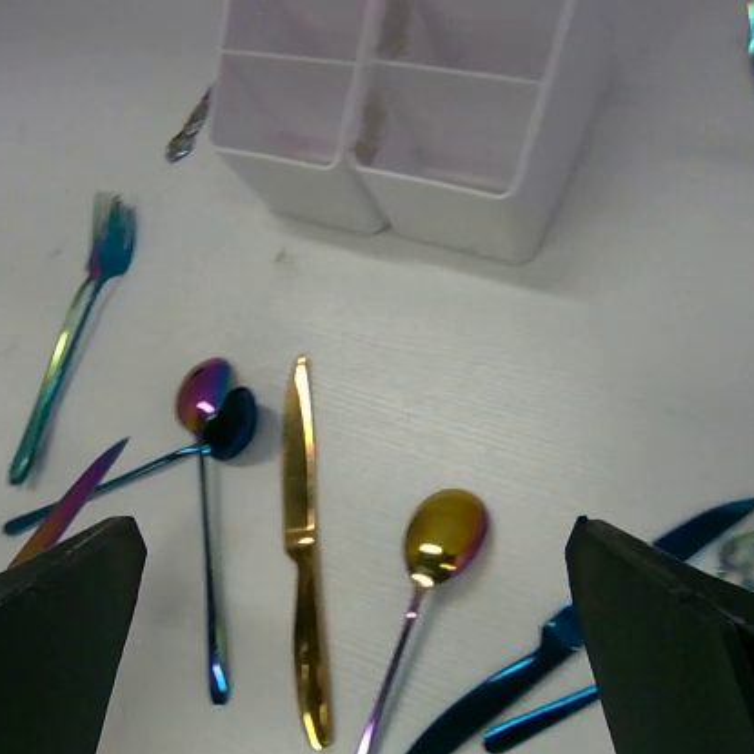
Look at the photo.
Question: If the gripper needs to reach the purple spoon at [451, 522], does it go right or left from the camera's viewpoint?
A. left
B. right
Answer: B.

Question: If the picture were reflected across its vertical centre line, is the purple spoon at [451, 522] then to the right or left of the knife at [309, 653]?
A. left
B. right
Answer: A.

